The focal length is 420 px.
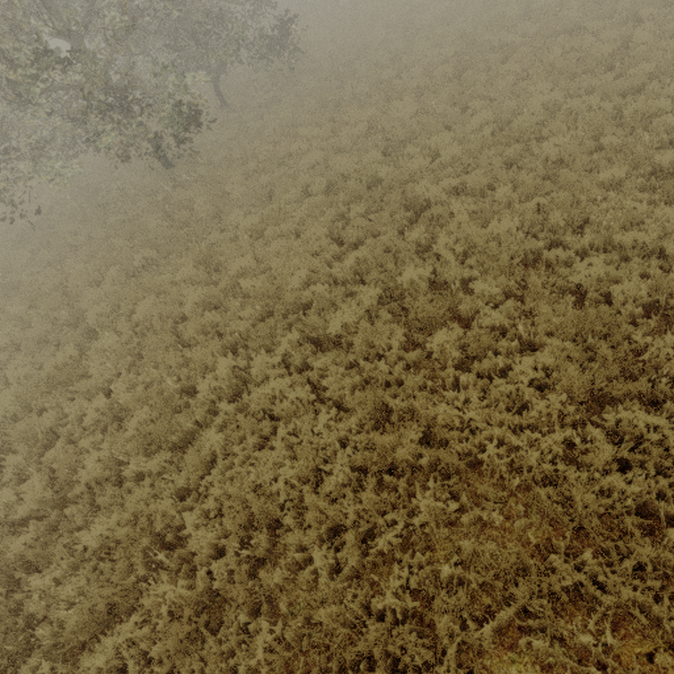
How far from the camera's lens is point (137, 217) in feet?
50.2

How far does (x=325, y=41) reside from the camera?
85.6ft

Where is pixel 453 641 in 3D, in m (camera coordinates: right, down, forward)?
(1.20, 3.07, 4.28)

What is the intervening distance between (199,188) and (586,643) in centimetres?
1562

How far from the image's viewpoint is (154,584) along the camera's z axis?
5543mm

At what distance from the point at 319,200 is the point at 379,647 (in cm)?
996

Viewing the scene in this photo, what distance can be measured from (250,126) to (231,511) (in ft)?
57.0

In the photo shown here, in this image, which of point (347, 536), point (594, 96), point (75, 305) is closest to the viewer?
point (347, 536)

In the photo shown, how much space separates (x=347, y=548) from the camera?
524cm

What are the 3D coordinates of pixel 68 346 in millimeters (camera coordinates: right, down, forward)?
(-6410, 198, 10676)

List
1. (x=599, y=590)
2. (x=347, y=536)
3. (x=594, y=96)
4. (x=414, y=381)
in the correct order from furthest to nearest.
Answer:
(x=594, y=96), (x=414, y=381), (x=347, y=536), (x=599, y=590)

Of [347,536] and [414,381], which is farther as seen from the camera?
[414,381]

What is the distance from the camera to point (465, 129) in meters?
11.2

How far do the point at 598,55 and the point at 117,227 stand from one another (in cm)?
1627

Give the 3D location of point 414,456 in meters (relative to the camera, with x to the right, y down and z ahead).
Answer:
(1.06, 1.60, 5.67)

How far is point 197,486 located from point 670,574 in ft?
19.9

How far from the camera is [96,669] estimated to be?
5.49 m

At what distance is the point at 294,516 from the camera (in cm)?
578

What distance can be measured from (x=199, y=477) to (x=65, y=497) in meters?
2.71

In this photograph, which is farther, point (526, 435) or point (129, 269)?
point (129, 269)

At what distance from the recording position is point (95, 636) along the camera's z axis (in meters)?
5.90

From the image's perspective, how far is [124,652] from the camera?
5.13 metres

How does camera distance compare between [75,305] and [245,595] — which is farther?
[75,305]
